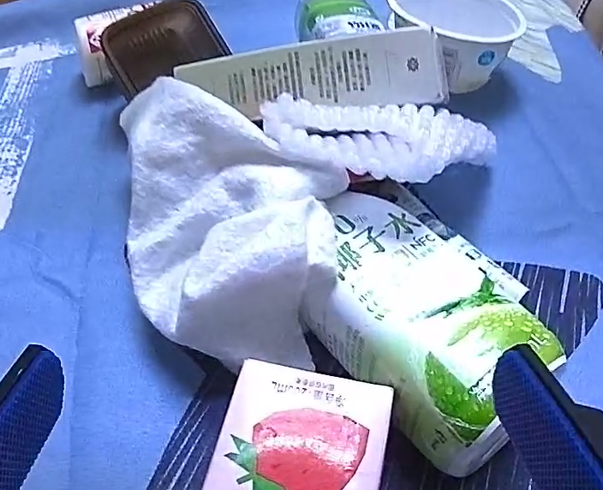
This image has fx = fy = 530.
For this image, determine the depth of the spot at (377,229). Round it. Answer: 19cm
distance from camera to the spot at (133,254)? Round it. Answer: 19cm
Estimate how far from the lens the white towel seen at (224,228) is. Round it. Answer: 18cm
